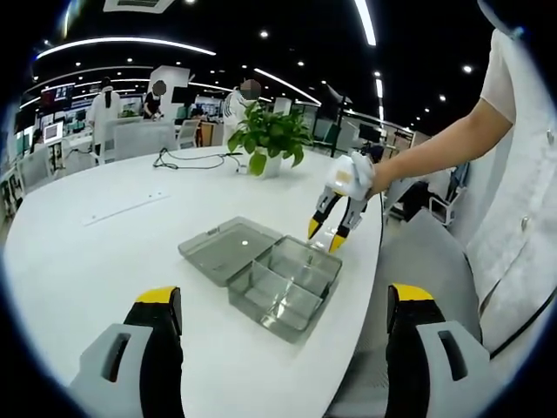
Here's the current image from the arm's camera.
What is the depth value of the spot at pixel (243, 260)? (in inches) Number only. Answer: 11.0
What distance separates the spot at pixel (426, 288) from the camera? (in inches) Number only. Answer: 7.7
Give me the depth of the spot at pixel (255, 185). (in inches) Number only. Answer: 26.1
